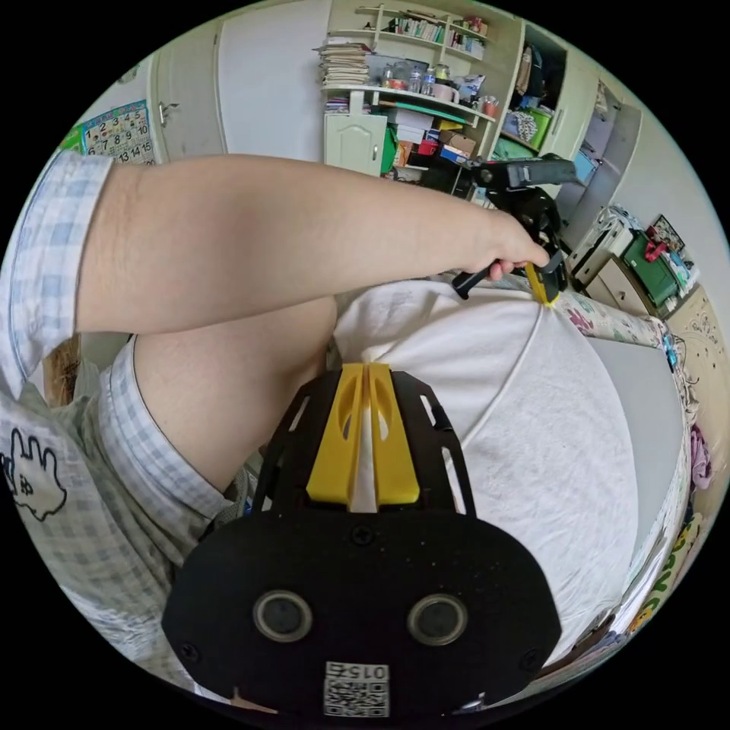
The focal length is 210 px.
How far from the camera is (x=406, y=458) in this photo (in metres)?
0.069

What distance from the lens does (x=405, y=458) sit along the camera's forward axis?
0.227 feet

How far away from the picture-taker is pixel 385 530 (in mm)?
45

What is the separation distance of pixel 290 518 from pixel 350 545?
0.018m

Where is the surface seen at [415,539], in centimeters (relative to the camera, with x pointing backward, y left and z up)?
(-4.3, -1.3, -4.2)

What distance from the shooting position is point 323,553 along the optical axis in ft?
0.131

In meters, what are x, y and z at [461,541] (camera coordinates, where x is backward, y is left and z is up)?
(-0.041, -0.025, -0.044)

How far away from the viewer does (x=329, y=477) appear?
64 millimetres

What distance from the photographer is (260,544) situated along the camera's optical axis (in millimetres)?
40

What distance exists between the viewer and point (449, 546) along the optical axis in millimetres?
40

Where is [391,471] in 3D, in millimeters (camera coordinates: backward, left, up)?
(-65, -9, -33)

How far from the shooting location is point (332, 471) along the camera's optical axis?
0.215ft

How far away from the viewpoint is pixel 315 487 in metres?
0.061
